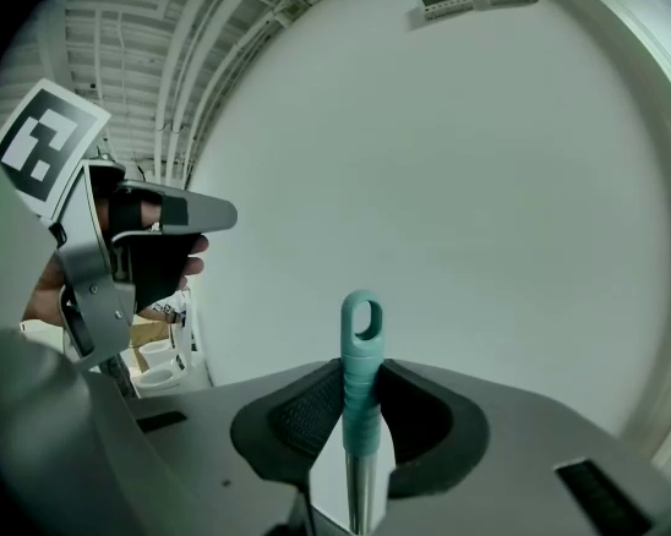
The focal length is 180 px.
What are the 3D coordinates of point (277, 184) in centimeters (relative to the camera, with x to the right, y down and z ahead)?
(-12.9, -18.0, 37.9)

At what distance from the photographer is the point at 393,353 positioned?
7.92 inches

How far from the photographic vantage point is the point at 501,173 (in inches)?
4.76

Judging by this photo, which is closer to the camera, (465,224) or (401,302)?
(465,224)

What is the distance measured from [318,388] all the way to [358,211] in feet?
0.68

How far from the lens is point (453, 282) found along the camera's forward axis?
0.520ft

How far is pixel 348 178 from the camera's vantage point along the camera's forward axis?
0.24 meters

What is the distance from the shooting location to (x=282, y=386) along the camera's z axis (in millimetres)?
72

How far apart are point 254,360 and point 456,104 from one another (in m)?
0.68

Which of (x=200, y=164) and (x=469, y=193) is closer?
(x=469, y=193)

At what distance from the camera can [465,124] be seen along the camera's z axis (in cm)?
13.6

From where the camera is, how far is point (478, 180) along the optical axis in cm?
13.7

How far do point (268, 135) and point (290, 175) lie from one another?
0.22 meters

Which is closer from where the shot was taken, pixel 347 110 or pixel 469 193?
pixel 469 193

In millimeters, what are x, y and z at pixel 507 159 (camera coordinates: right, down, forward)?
(159, -104, 115)

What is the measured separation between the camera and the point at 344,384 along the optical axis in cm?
9.8

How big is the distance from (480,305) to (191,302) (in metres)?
1.93

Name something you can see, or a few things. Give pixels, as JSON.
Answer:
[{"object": "metal shaft", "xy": [361, 491]}]
